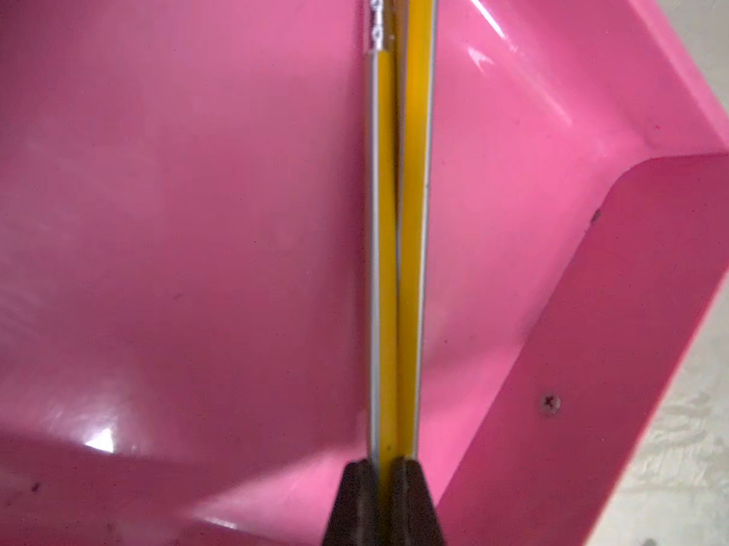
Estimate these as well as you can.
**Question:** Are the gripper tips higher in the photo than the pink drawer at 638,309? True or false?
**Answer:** false

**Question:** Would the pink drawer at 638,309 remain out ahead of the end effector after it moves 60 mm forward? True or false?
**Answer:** false

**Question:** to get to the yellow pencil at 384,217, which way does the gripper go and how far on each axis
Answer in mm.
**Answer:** left: 1 mm, up: 56 mm, forward: 19 mm

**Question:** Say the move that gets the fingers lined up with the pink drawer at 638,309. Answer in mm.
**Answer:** right: 66 mm, up: 28 mm

